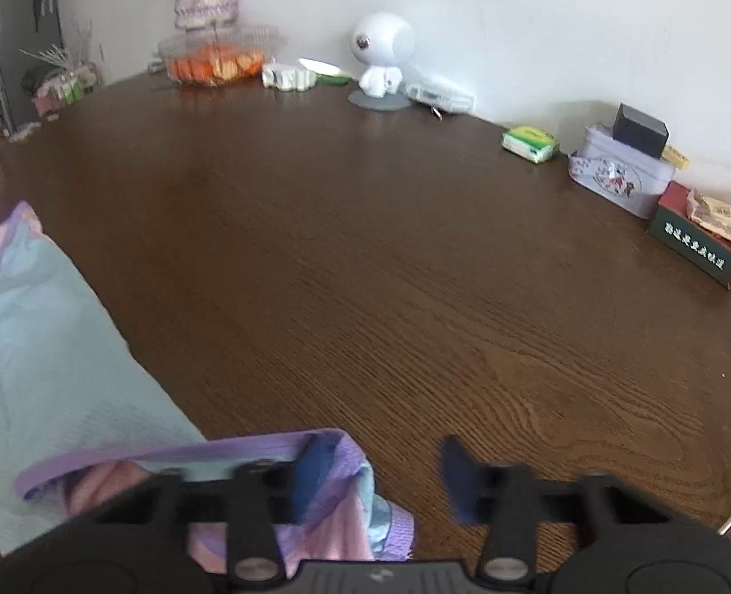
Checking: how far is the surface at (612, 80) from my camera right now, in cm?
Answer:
About 38.0 centimetres.
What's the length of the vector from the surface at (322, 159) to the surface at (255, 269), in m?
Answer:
About 0.172 metres.
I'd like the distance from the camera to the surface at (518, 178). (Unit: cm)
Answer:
About 39.9 centimetres.
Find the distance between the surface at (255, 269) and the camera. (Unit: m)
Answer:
About 0.287 metres.
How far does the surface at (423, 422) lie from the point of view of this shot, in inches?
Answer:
About 8.1 inches.
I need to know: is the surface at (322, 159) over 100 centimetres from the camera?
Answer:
No.
